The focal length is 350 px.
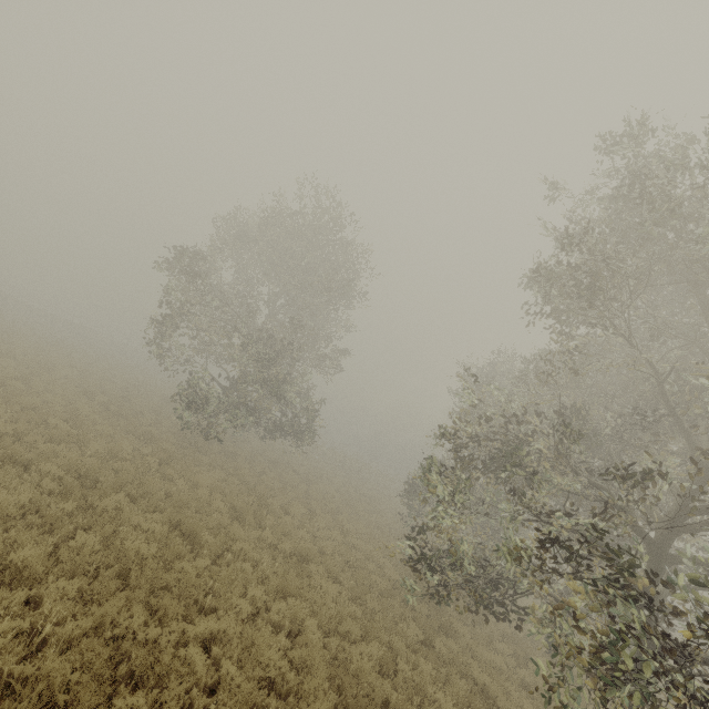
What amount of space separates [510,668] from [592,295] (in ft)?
37.8

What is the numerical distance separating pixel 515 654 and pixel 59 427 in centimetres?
1738

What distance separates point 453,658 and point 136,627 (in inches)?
335

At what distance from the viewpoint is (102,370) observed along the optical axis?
27.2 meters

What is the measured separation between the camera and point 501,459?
10.4 m

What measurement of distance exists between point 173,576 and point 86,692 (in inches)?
137

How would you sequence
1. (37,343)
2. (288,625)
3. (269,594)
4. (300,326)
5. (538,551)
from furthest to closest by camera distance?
(37,343) > (300,326) > (269,594) > (288,625) > (538,551)

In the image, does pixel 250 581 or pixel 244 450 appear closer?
pixel 250 581

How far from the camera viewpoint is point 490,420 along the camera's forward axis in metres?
11.0

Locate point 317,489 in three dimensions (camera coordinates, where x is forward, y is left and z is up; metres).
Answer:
(21.81, 2.28, -8.28)

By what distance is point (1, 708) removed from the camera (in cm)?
413

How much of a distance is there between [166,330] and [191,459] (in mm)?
7418

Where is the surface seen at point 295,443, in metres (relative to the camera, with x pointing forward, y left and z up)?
(22.19, 3.71, -5.58)

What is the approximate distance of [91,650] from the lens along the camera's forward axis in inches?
209

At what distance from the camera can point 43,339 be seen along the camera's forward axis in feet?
90.9

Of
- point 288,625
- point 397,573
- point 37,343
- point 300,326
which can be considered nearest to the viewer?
point 288,625

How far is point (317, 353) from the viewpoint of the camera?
82.9 ft

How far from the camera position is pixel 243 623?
7.79 m

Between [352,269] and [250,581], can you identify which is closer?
[250,581]

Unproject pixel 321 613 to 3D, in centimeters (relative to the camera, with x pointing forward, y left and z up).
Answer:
(859, 79, -627)

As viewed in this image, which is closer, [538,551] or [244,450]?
[538,551]

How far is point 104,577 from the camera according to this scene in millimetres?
6879
